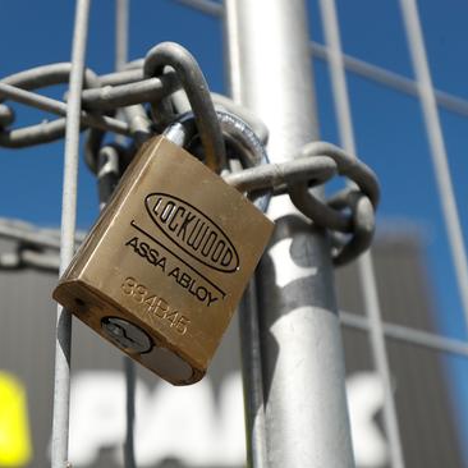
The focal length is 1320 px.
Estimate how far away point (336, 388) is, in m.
0.416
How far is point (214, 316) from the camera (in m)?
0.378
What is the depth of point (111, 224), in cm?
36.8
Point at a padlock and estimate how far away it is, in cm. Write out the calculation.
Pixel: (166, 258)
Endpoints: (141, 363), (189, 115)
Span in the image = √((189 - 141)² + (363 - 115)²) = 253 px
Real span ≈ 7.2 cm
Depth = focal length × real span / span in the image = 1320 × 7.2 / 253 = 37.6 cm
